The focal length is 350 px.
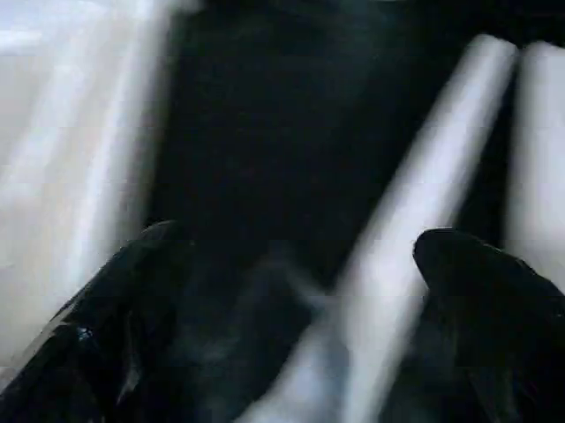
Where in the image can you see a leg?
(415, 229)

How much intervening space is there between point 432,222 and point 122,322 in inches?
6.50

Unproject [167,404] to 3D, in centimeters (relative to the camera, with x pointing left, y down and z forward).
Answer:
(5.4, 8.7, 15.8)

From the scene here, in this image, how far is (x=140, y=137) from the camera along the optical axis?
0.253 meters

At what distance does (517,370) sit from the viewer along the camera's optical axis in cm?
5.8

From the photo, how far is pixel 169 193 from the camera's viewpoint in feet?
0.765

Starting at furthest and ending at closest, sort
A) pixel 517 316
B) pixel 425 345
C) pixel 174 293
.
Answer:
pixel 425 345
pixel 174 293
pixel 517 316

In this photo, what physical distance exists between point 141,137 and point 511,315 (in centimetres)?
25.2

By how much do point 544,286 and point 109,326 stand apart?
8.2 cm

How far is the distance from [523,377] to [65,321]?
0.079 meters

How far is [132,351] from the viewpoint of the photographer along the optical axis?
6.9 centimetres

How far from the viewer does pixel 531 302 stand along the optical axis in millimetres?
61

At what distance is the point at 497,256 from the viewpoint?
0.076 metres

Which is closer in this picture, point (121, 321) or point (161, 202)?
point (121, 321)

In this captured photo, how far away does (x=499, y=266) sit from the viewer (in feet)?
0.237

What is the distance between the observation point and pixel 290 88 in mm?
313

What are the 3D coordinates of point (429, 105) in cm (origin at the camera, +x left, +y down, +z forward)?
(-11.6, -8.8, 28.0)

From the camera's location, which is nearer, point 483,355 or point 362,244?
point 483,355
